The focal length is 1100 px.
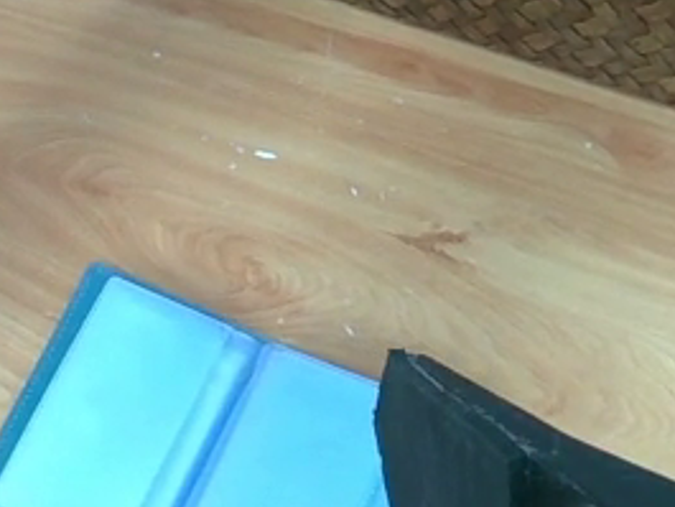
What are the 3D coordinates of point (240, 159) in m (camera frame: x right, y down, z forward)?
(-0.039, -0.037, 0.432)

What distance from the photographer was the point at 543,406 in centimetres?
38.2

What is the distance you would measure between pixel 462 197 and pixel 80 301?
146 mm

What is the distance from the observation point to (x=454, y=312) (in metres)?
0.397

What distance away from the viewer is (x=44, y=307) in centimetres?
41.9

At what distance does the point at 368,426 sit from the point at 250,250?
8.8 centimetres

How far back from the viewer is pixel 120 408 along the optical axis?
1.268 ft

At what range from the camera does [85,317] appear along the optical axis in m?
0.405

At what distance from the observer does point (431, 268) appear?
0.404 metres

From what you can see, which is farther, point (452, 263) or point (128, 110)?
point (128, 110)

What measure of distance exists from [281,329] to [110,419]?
0.070m

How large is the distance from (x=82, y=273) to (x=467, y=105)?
0.523 feet

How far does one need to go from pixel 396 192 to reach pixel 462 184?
0.023 m

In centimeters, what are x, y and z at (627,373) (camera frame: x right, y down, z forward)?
(9.0, 3.9, 38.2)

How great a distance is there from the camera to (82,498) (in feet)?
1.231

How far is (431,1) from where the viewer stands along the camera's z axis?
1.367 feet

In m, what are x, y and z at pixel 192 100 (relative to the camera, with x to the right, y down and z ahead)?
(-0.060, -0.062, 0.445)

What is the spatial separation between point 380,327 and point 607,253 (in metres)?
0.079

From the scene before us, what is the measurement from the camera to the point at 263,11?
457mm
